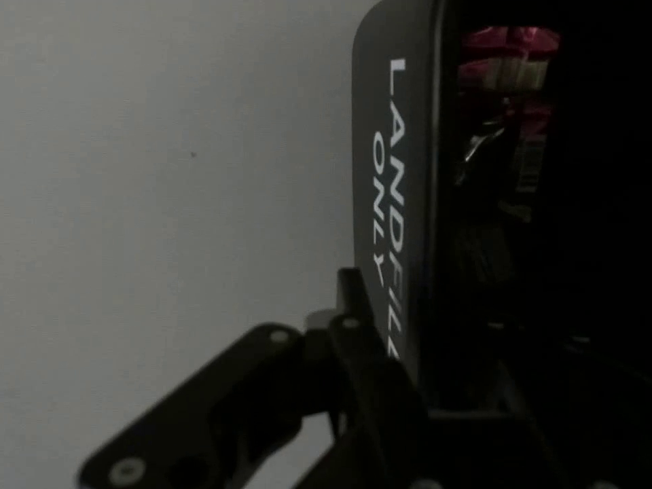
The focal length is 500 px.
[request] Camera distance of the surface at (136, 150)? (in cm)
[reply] About 26.0 cm from the camera.
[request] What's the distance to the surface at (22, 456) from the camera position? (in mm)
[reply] Looks like 309 mm.
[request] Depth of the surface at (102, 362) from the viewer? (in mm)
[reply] The camera is 295 mm from the surface at (102, 362).
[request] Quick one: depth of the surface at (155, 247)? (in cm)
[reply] It's 27.8 cm away.
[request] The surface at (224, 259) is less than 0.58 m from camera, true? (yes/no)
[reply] yes
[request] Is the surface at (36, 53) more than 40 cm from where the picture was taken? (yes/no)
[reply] no
